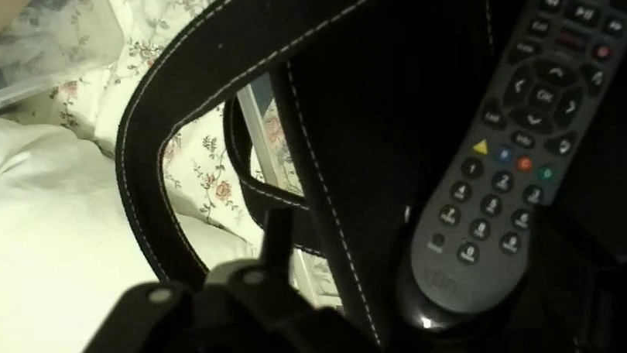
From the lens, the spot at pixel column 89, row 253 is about 65 centimeters away.
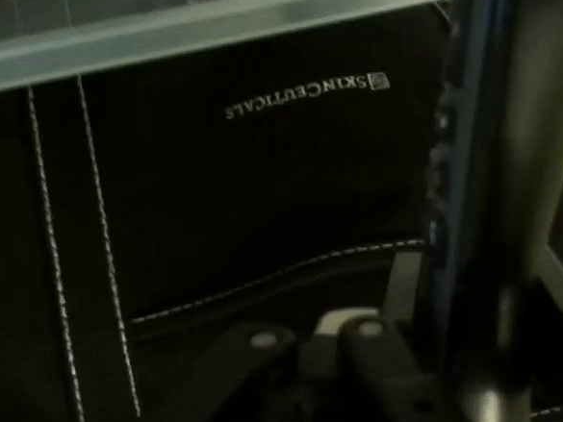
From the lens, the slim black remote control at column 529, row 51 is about 11 centimeters away.
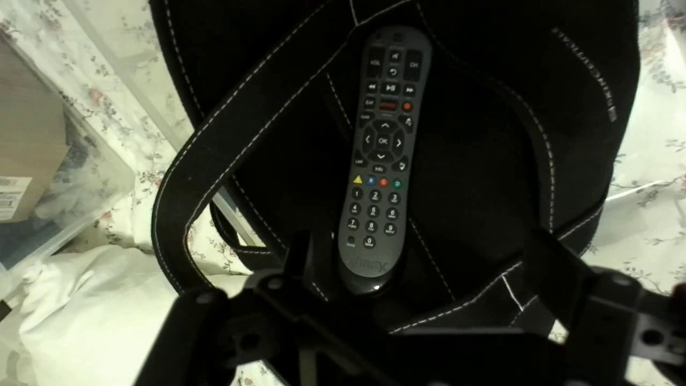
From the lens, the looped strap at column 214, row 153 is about 24 centimeters away.
